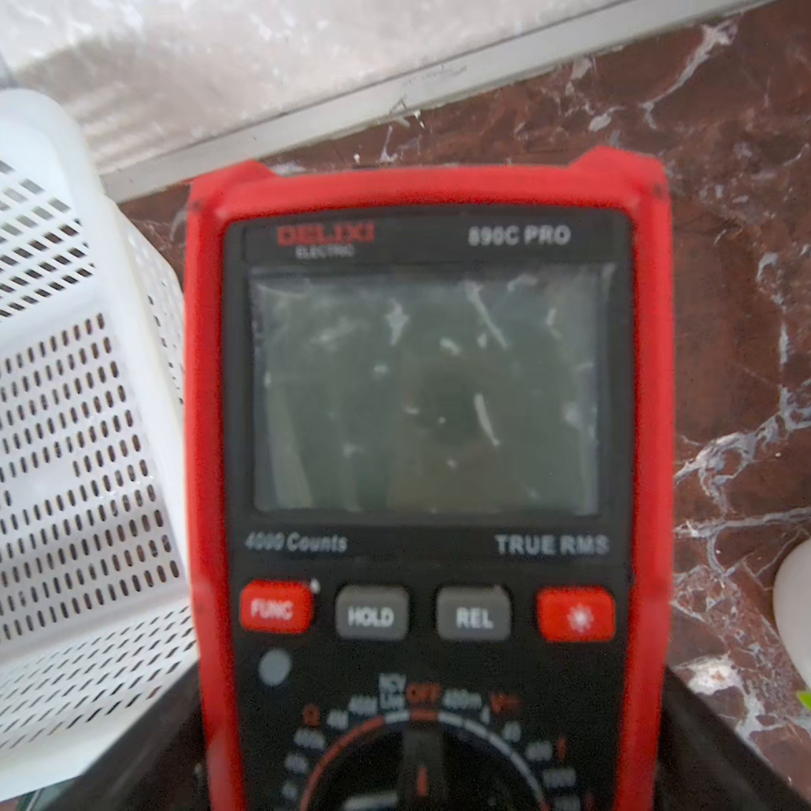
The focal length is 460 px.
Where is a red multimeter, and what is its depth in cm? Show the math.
Pixel: (387, 403)
Edge pixels: (188, 479), (672, 479)
Size in the image = 672 - 188 = 484 px
Physical size: about 7.8 cm
Distance from the camera = focal length * physical size / size in the image = 460 * 7.8 / 484 = 7.4 cm
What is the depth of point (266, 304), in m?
0.074
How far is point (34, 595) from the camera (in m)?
0.308
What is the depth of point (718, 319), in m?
0.248
